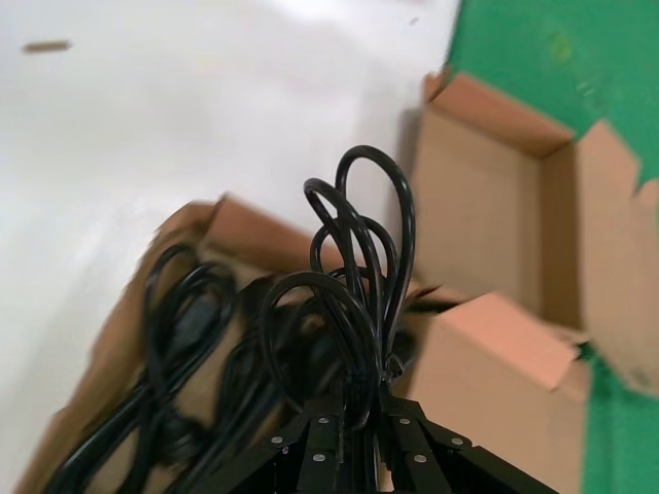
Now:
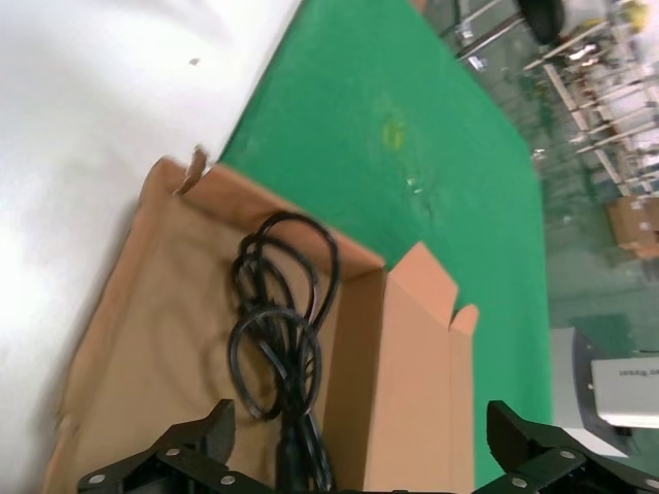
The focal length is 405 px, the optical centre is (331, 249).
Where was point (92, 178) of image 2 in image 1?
[379, 99]
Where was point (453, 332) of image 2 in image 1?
[638, 204]
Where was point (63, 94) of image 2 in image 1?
[355, 54]
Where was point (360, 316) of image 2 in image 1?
[559, 177]
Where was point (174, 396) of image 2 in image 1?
[448, 221]
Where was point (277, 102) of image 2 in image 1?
[470, 37]
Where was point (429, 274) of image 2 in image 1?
[612, 147]
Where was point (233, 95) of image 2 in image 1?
[440, 38]
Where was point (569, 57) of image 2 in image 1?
out of view
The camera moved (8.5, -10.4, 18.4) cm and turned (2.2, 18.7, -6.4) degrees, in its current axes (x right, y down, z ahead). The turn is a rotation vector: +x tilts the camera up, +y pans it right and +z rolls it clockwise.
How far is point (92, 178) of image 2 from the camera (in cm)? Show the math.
Match in image 1: (379, 99)
Lens distortion: small
Without the rotation = (379, 99) rotated by (-2.2, -18.7, 6.4) degrees = (262, 114)
Shift in x = 262 - 92 = 170 px
Pixels from centre = 262 - 331 = -69 px
Depth = (focal length * move right - pixels from centre * move ahead) / shift = (405 * 8.5 - (-69) * 18.4) / 170 = (3442.5 - (-1269.6)) / 170 = 4712.1 / 170 = 27.7 cm
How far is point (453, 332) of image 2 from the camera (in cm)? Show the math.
Match in image 1: (638, 204)
Lens distortion: small
Without the rotation = (638, 204) rotated by (-2.2, -18.7, 6.4) degrees = (468, 248)
Shift in y = 248 - 332 = -84 px
Pixels from centre = 248 - 249 = -1 px
Depth = (focal length * move down - pixels from centre * move ahead) / shift = (405 * (-10.4) - (-1) * 18.4) / (-84) = (-4212 - (-18.4)) / (-84) = -4193.6 / (-84) = 49.9 cm
